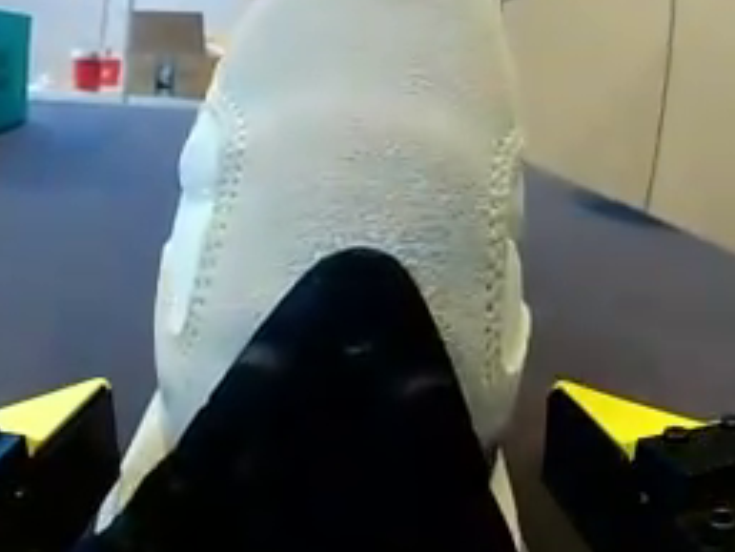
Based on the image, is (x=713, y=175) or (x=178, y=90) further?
(x=713, y=175)

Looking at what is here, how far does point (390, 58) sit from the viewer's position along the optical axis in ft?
0.257

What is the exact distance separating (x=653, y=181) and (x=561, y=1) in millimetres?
873

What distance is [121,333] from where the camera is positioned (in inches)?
8.36

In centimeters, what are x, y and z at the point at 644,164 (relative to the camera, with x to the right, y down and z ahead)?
(118.8, -43.2, 236.2)

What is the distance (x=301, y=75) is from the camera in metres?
0.082

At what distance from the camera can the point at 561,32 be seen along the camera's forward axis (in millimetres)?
2135

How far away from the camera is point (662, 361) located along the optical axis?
0.758ft

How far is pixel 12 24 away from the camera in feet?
1.868

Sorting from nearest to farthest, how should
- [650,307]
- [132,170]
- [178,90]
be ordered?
[650,307]
[132,170]
[178,90]

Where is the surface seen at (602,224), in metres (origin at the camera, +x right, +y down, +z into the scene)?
(0.188, -0.036, 0.460)

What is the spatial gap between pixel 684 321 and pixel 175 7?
228.6 centimetres

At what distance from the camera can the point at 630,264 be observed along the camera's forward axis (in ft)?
1.185

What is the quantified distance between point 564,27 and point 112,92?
5.520 feet

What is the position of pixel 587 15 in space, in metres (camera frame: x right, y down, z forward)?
(0.889, -0.990, 2.116)

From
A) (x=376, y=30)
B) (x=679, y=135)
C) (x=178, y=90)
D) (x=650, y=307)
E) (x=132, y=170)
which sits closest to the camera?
(x=376, y=30)

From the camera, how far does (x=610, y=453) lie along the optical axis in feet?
0.287

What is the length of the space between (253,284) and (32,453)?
4.1cm

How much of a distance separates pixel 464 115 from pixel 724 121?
2.805m

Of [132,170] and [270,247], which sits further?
[132,170]

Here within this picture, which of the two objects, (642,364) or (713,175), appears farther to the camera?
(713,175)

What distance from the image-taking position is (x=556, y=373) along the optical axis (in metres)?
0.221
